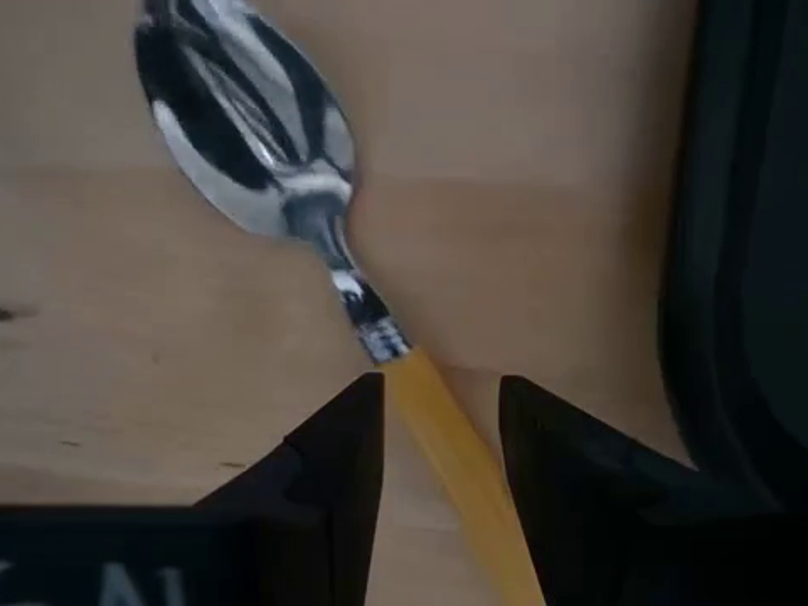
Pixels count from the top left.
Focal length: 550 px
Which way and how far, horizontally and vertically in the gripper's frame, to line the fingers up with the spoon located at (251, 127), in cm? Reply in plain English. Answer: To line the gripper up with the spoon located at (251, 127) in its own frame, it should move 4.9 centimetres to the left and 5.1 centimetres up.
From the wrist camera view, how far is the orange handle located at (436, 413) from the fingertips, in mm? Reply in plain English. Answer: Distance from the claw tips to the orange handle located at (436, 413) is estimated at 41 millimetres.
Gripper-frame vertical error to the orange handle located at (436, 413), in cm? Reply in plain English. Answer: For the arm to point straight at the orange handle located at (436, 413), its up/down shift in the tool frame is 2.3 centimetres down.
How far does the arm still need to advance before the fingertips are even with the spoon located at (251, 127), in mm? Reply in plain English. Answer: The spoon located at (251, 127) lies ahead of the gripper tips, along the gripper axis, by 54 millimetres.
